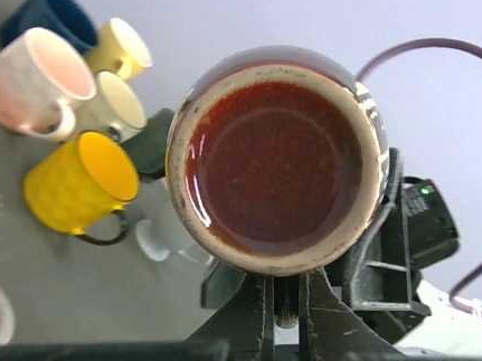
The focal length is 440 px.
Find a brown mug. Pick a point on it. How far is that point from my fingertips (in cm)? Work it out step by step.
Where the fingertips would meet: pixel (289, 266), depth ≈ 14.9 cm
Brown mug: pixel (276, 148), depth ≈ 9.5 cm
Ahead = object depth − fingertip depth = 9.5 − 14.9 = -5.4 cm
Right of the fingertips ≈ -0.3 cm
Down from the fingertips ≈ -3.2 cm
Straight-line distance = √(ahead² + right² + down²) = √((-5.4)² + (-0.3)² + (-3.2)²) = 6.3 cm
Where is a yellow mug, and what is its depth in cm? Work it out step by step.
Pixel: (85, 183)
Edges: (49, 226), (131, 161)
Apparent size = √((131 − 49)² + (226 − 161)²) = 105 px
True size ≈ 11.3 cm
Distance from the camera = focal length × true size ÷ apparent size = 440 × 11.3 ÷ 105 = 47.4 cm
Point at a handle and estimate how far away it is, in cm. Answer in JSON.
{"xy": [125, 226], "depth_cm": 57.0}
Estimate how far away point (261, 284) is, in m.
0.112
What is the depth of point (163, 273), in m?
0.615
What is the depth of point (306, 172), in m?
0.096
